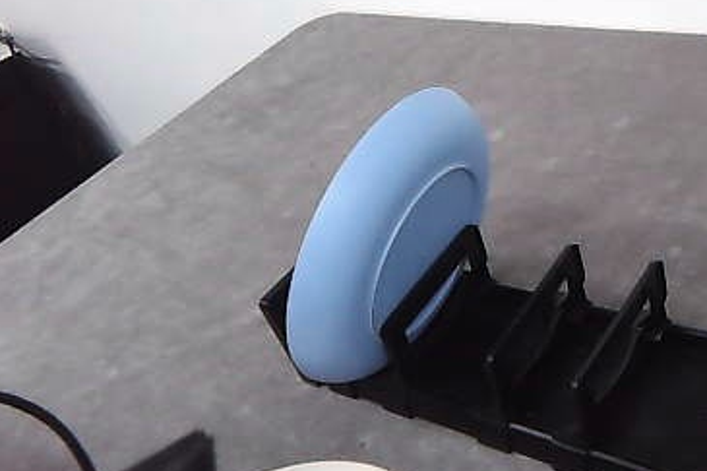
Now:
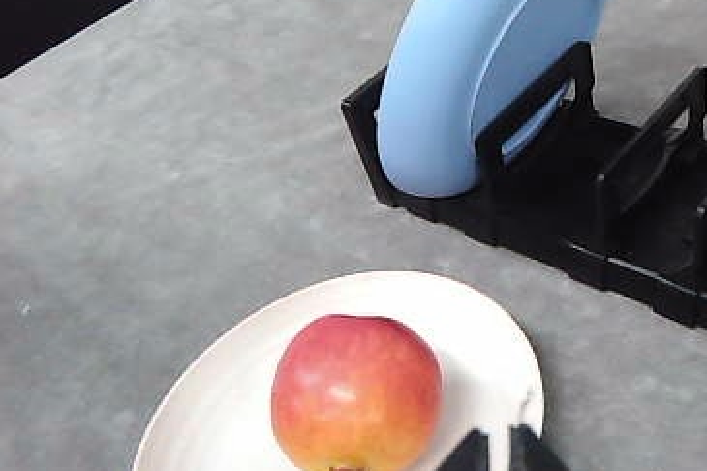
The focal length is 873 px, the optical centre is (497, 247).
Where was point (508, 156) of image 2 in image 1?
[413, 335]
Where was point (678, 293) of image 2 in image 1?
[571, 453]
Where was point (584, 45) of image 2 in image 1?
[472, 229]
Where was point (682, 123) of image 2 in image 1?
[565, 289]
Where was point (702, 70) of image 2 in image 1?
[573, 247]
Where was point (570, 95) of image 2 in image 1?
[468, 268]
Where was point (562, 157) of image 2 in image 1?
[466, 326]
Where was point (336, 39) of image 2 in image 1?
[259, 220]
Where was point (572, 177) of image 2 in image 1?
[475, 344]
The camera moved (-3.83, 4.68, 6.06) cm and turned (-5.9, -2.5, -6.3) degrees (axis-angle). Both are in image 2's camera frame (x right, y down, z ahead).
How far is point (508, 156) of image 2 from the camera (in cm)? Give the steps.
In image 1: (413, 335)
Lens distortion: small
Corrected for the turn = (413, 335) rotated by (5.9, 2.5, 6.3) degrees = (447, 237)
Parallax in y = 237 − 156 = 81 px
Pixels from centre = 237 − 247 = -10 px
Depth = (focal length × move down − pixels from centre × move ahead) ÷ parallax = (873 × 4.68 − (-10) × 6.06) ÷ 81 = (4085.64 − (-60.6)) ÷ 81 = 4146.24 ÷ 81 = 51.2 cm
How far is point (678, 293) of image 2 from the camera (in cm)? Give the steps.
In image 1: (571, 453)
Lens distortion: small
Corrected for the turn = (571, 453) rotated by (5.9, 2.5, 6.3) degrees = (590, 370)
Parallax in x = 590 − 678 = -88 px
Pixels from centre = 590 − 497 = 93 px
Depth = (focal length × move right − pixels from centre × move ahead) ÷ parallax = (873 × (-3.83) − 93 × 6.06) ÷ (-88) = (-3343.59 − 563.58) ÷ (-88) = -3907.17 ÷ (-88) = 44.4 cm
